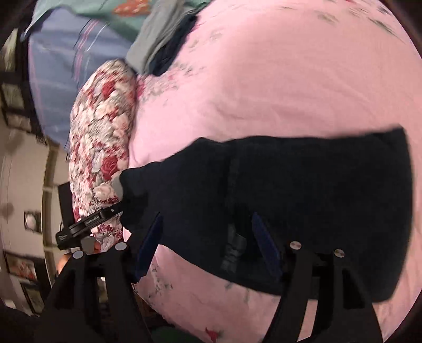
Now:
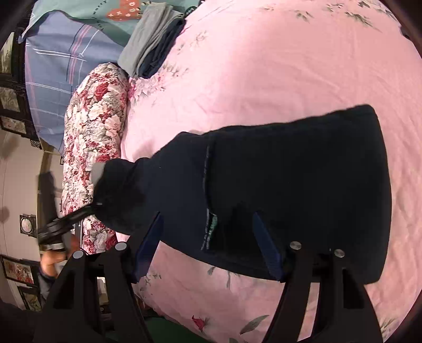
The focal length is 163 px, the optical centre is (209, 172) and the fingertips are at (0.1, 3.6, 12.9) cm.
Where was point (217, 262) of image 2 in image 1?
[236, 279]
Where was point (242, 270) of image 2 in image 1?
[262, 287]
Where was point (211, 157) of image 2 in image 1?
[236, 168]
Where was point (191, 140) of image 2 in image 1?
[212, 148]
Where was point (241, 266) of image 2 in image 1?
[261, 283]
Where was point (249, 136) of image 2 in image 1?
[283, 150]
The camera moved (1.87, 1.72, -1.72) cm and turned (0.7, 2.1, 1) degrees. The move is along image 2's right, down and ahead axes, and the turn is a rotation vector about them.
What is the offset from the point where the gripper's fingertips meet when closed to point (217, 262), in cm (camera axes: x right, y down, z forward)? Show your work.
In image 1: (236, 279)
Lens distortion: too large to triangulate
Depth ≈ 16.7 cm
Right of the camera ≈ 1.0 cm
Down from the camera ≈ 10.4 cm
From the fingertips = (right, down, depth) − fingertips = (1.0, 10.4, 16.7) − (0.1, 3.6, 12.9) = (0.9, 6.8, 3.8) cm
If I closed now, would that point be between the fingertips? no
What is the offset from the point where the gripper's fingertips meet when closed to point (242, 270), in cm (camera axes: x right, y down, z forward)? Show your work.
In image 1: (262, 287)
Lens distortion: too large to triangulate
Depth ≈ 14.9 cm
Right of the camera ≈ 3.6 cm
Down from the camera ≈ 10.5 cm
From the fingertips = (right, down, depth) − fingertips = (3.6, 10.5, 14.9) − (0.1, 3.6, 12.9) = (3.5, 6.9, 2.0) cm
If I closed now, would that point be between the fingertips? no
